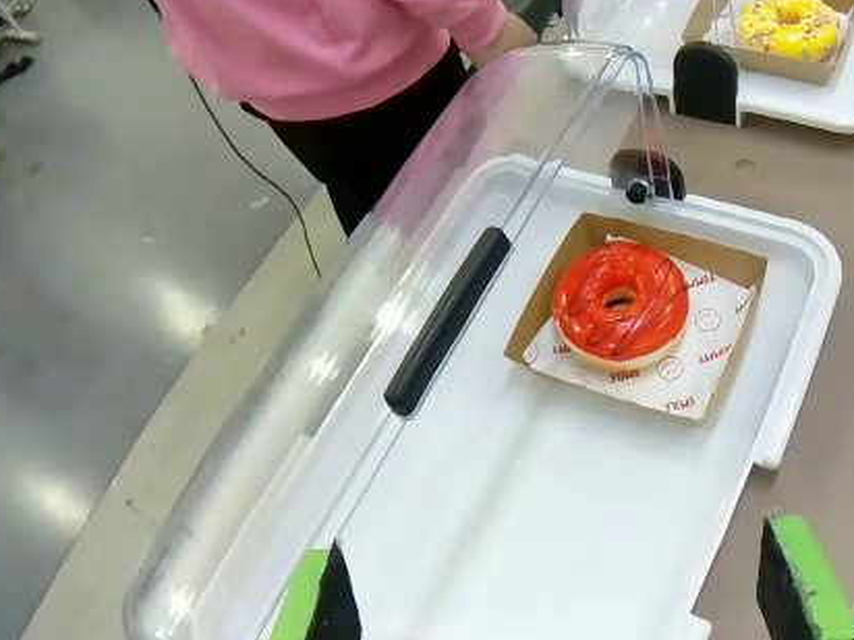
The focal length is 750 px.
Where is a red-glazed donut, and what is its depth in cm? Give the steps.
Position in the image: (622, 299)
Endpoints: (576, 351), (669, 259)
Size in pixels = √((669 - 576)² + (351 - 259)²) = 131 px
Actual size ≈ 9.0 cm
Distance = focal length × actual size / size in pixels = 750 × 9.0 / 131 = 51.5 cm
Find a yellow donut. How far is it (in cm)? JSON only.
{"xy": [792, 25], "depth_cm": 60.7}
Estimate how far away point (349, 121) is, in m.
0.699
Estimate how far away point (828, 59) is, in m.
0.604
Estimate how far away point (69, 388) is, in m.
1.876
